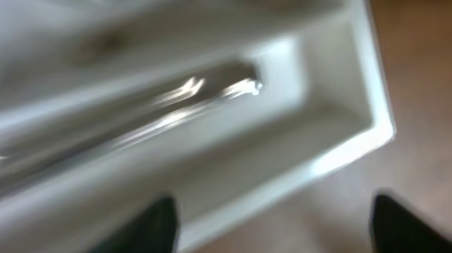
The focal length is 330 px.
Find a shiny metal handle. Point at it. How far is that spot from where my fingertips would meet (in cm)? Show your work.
Where the fingertips would meet: at (273, 209), depth ≈ 9.5 cm
Shiny metal handle: at (123, 122), depth ≈ 23.2 cm
Ahead = object depth − fingertip depth = 23.2 − 9.5 = 13.7 cm
Right of the fingertips ≈ -10.7 cm
Down from the fingertips ≈ -1.2 cm
Straight-line distance = √(ahead² + right² + down²) = √(13.7² + (-10.7)² + (-1.2)²) = 17.4 cm
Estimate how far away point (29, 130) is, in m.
0.203
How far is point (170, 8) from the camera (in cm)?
23.9
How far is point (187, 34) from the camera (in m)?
0.245
